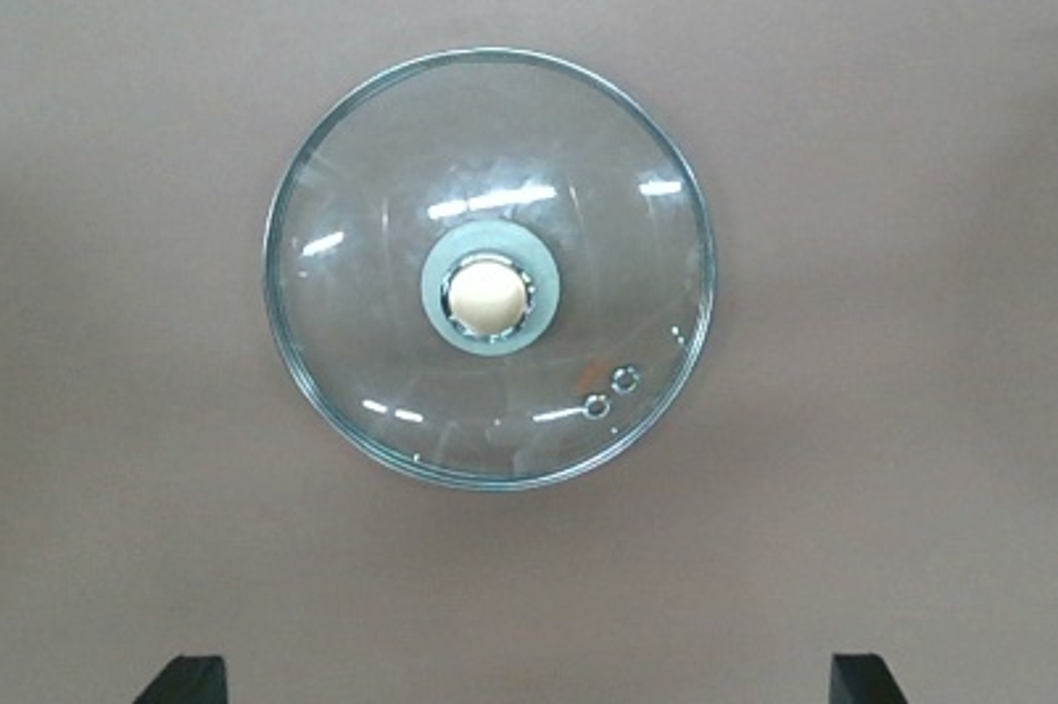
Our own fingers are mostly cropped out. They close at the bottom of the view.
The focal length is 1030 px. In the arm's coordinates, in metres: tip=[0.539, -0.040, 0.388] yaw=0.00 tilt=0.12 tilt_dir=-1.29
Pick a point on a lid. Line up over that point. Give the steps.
Lid: pixel (492, 270)
Going straight down, the gripper lands at: (551, 270)
Gap right in the picture ≈ -0.029 m
Gap up in the picture ≈ 0.004 m
Picture right, in the arm's axes = (cos(yaw), sin(yaw)) = (cos(0.00), sin(0.00)) = (1.000, 0.000)
Picture up, in the arm's axes = (-sin(yaw), cos(yaw)) = (0.000, 1.000)
Move = gap right × picture right + gap up × picture up = -0.029 × (1.000, 0.000) + 0.004 × (0.000, 1.000) = (-0.029, 0.004) m
Goal = tip + move = (0.539, -0.040) + (-0.029, 0.004) = (0.510, -0.036) m
Distance to move = √((-0.029)² + 0.004²) = 0.029 m
Lined up before moving (within 0.02 m)? 0.029 ≥ 0.02, so no
